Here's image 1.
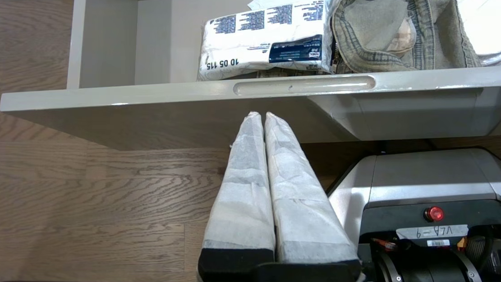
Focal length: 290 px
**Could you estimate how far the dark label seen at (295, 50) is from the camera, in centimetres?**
That's 39.8 cm.

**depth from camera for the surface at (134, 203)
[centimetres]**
84.4 cm from the camera.

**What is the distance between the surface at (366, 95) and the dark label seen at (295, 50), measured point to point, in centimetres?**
approx 16.3 cm

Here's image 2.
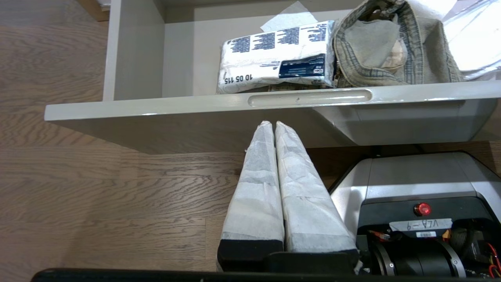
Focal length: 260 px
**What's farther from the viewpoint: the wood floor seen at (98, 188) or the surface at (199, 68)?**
Looks like the wood floor seen at (98, 188).

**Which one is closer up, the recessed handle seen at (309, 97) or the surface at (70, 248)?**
The recessed handle seen at (309, 97) is closer.

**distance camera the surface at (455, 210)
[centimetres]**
Estimated at 56.1 cm.

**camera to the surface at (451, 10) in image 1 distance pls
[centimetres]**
It's 43.7 cm away.

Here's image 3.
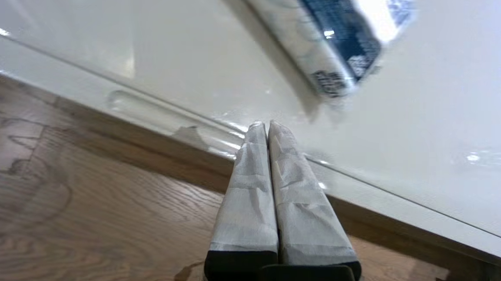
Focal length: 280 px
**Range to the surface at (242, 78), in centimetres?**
The camera is 18.6 cm from the surface at (242, 78).

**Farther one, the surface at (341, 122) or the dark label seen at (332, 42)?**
The surface at (341, 122) lies farther out.

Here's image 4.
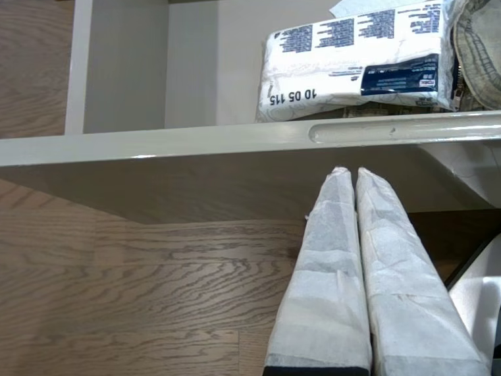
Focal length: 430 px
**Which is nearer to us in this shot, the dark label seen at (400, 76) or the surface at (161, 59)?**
Closer: the dark label seen at (400, 76)

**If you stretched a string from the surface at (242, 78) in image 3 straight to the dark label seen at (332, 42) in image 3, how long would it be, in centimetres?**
Looks like 5.9 cm.

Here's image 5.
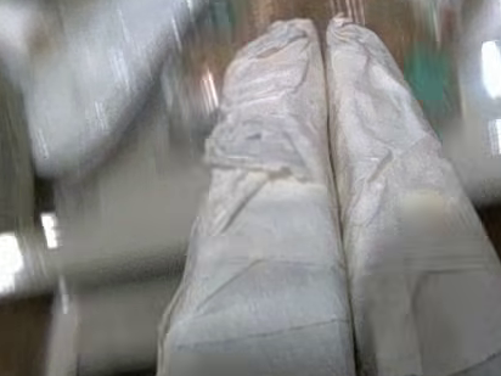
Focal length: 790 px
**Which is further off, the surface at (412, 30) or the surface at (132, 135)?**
The surface at (132, 135), it's more distant.

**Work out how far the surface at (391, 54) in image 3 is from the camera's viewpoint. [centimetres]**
The surface at (391, 54) in image 3 sits about 22.7 cm away.

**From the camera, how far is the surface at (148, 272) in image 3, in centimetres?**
72.4 cm.

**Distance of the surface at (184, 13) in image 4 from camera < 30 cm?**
Nope.

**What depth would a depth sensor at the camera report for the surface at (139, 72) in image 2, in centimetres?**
40.5 cm or so.

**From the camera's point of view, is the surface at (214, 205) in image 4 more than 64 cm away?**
Nope.

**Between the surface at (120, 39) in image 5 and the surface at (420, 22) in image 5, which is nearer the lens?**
Pretty sure it's the surface at (420, 22) in image 5.

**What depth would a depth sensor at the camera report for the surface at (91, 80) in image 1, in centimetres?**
The surface at (91, 80) in image 1 sits about 35.2 cm away.

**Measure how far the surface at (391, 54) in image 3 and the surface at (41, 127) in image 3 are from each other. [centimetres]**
I get 75.2 cm.

